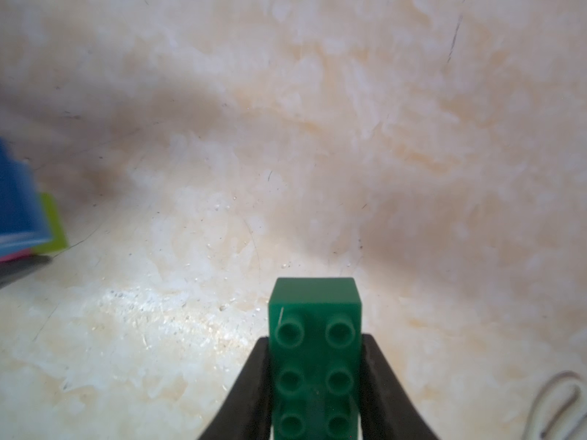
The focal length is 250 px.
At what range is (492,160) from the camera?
214 millimetres

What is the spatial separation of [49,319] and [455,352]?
32.7cm

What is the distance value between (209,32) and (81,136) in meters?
0.12

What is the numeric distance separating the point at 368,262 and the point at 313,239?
51 mm

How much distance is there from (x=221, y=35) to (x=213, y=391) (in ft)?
0.86

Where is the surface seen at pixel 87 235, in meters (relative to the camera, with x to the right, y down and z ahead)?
(-0.152, 0.011, 0.196)

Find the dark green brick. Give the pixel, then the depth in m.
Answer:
(314, 301), 0.086 m

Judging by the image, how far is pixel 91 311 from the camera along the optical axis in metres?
0.20

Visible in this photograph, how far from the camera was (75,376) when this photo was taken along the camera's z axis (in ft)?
0.65

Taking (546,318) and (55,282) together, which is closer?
(55,282)

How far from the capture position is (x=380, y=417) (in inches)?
2.53

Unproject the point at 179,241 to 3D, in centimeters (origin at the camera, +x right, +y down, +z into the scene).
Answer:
(-8.7, 1.5, 19.9)

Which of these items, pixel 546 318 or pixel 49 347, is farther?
pixel 546 318

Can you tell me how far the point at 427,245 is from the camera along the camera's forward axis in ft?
0.69

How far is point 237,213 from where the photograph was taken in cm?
20.1

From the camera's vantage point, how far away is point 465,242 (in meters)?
0.21

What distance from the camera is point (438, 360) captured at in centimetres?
21.2
